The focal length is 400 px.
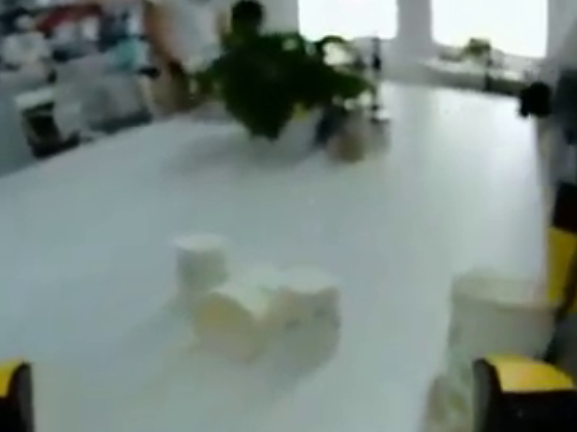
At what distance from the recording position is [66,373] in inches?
13.11

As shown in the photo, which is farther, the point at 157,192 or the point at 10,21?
the point at 10,21

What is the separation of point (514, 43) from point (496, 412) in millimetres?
5437

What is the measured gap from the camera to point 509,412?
7.5 cm

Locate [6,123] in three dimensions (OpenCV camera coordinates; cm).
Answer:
(-80.4, -26.0, 90.5)

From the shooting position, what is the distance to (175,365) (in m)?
0.36

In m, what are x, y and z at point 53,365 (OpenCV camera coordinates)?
(-0.240, 0.161, 0.338)

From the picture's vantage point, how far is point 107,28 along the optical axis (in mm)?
4169

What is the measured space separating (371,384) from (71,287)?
38.9 cm

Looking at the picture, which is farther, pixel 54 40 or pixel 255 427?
pixel 54 40

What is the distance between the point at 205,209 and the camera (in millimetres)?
673

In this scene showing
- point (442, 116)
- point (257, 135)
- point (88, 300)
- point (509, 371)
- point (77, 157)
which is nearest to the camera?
point (509, 371)

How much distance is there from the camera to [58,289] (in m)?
0.46

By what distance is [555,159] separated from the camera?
184mm

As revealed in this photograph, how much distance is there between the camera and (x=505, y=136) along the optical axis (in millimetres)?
1063

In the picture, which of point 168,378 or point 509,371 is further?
point 168,378

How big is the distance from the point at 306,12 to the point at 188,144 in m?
5.16

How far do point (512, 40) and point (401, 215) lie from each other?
494.2 centimetres

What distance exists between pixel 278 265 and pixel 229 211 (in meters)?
0.18

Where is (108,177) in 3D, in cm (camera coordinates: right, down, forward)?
(-40.6, -8.5, 83.2)

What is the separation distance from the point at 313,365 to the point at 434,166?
24.24 inches

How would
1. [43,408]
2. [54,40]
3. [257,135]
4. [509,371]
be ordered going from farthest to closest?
1. [54,40]
2. [257,135]
3. [43,408]
4. [509,371]

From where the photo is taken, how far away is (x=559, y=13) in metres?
3.66
